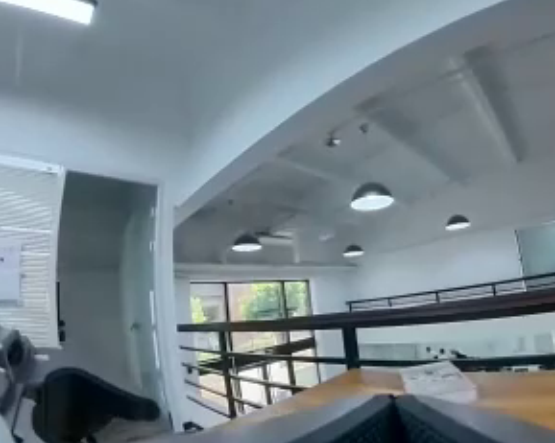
- camera distance the spot at (285, 85) minus the spot at (465, 20): 93 cm
- camera distance the spot at (477, 282) minus the spot at (490, 119): 184 cm
- camera distance the spot at (456, 254) minus the spot at (191, 129): 274 cm
- point-to-point distance the spot at (285, 85)–the spot at (465, 20): 116 cm
- range to the spot at (442, 257): 617 cm
- real distance the spot at (490, 119) to the spot at (191, 129): 419 cm
- distance between the spot at (442, 257) and the spot at (477, 282): 107 cm
